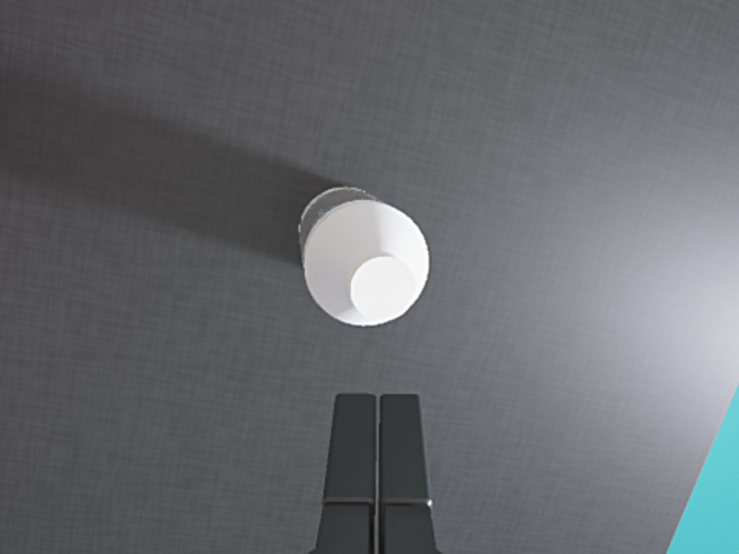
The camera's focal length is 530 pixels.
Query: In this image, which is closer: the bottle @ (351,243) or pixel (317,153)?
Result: bottle @ (351,243)
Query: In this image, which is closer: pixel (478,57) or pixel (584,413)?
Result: pixel (478,57)
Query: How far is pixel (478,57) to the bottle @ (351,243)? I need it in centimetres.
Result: 20.4
